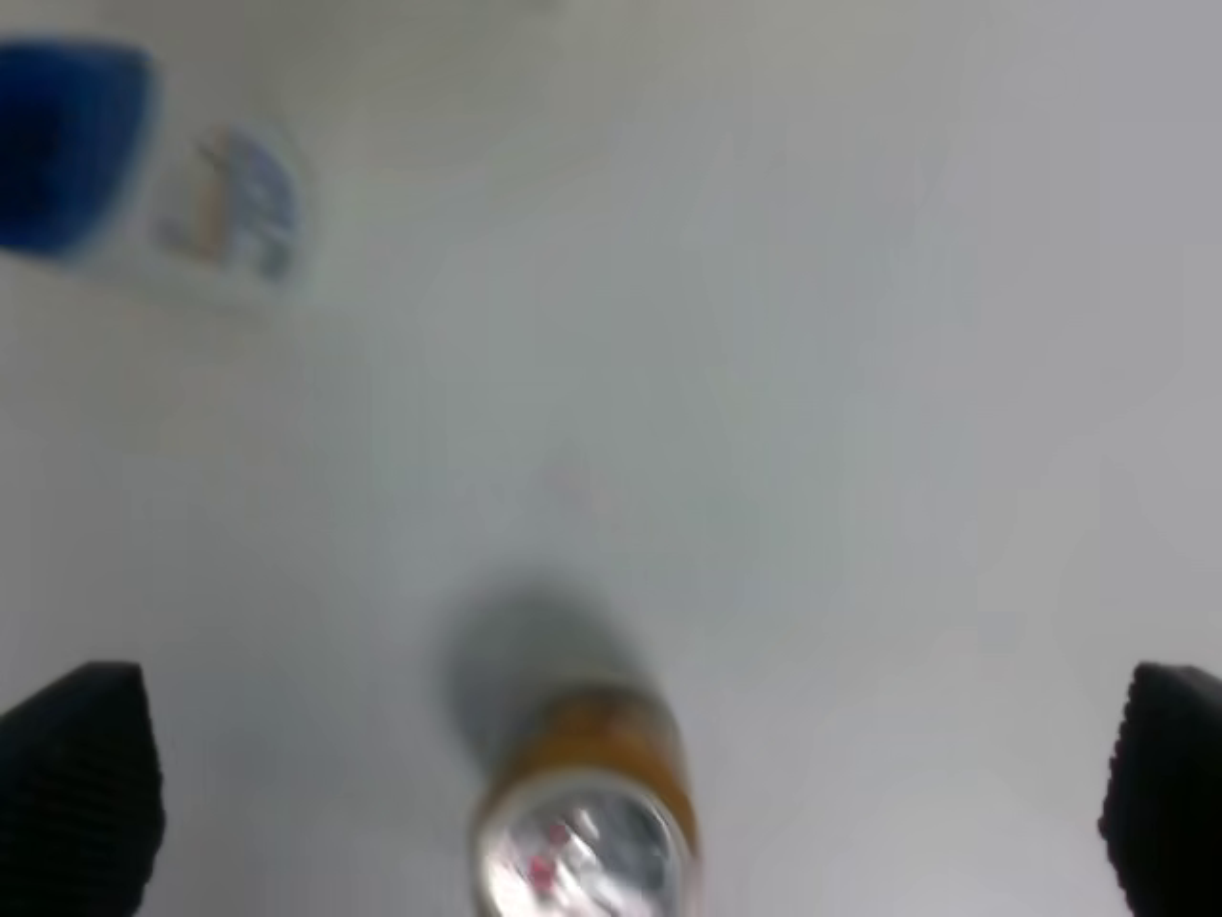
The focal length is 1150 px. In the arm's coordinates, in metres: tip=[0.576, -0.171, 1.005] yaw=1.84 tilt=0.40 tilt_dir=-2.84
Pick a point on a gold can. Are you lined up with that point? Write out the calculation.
Gold can: pixel (583, 822)
Going straight down, the gripper lands at: (630, 565)
Gap right in the image ≈ -0.014 m
Gap up in the image ≈ -0.061 m
Image right, in the arm's axes = (cos(yaw), sin(yaw)) = (cos(1.84), sin(1.84)) = (-0.266, 0.964)
Image up, in the arm's axes = (-sin(yaw), cos(yaw)) = (-0.964, -0.266)
Move = gap right * image right + gap up * image up = -0.014 * (-0.266, 0.964) + (-0.061) * (-0.964, -0.266) = (0.063, 0.003) m
Goal = tip + move = (0.576, -0.171) + (0.063, 0.003) = (0.639, -0.168) m
Distance to move = sqrt(0.063^2 + 0.003^2) = 0.063 m
Lined up (within 0.02 m)? 0.063 >= 0.02, so no
